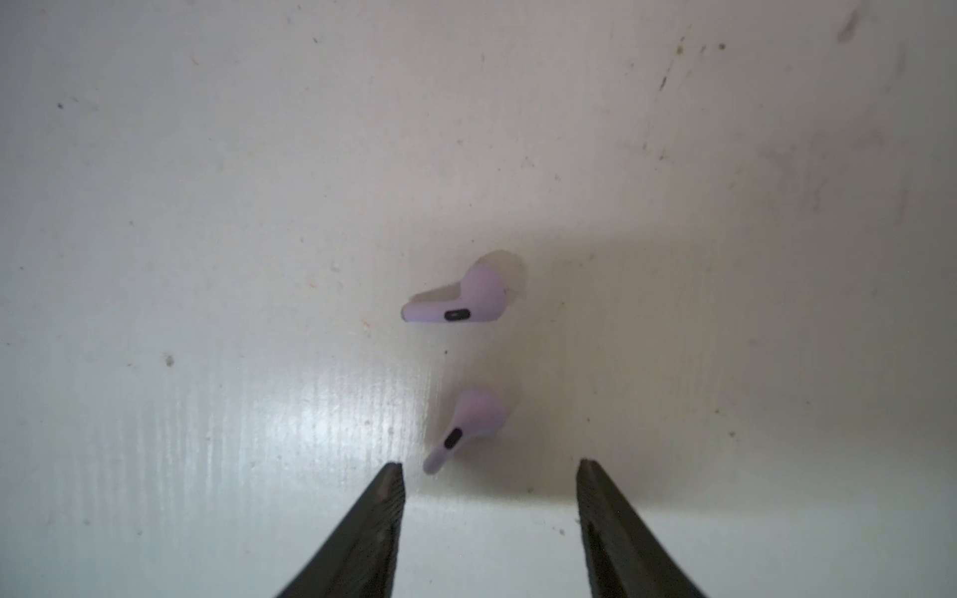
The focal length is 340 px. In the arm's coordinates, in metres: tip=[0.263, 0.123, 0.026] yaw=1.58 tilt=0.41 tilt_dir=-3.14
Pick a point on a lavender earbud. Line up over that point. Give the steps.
Lavender earbud: pixel (480, 416)
Spot straight below the gripper: (487, 447)
Gap right in the image ≈ -0.003 m
Gap up in the image ≈ 0.012 m
Image right, in the arm's axes = (cos(yaw), sin(yaw)) = (cos(1.58), sin(1.58)) = (-0.009, 1.000)
Image up, in the arm's axes = (-sin(yaw), cos(yaw)) = (-1.000, -0.009)
Move = gap right · image right + gap up · image up = -0.003 · (-0.009, 1.000) + 0.012 · (-1.000, -0.009) = (-0.012, -0.003) m
New position = tip + move = (0.263, 0.123) + (-0.012, -0.003) = (0.251, 0.120) m
Distance to move = √((-0.012)² + (-0.003)²) = 0.012 m
Lined up before the move (within 0.02 m)? 0.012 < 0.02, so yes
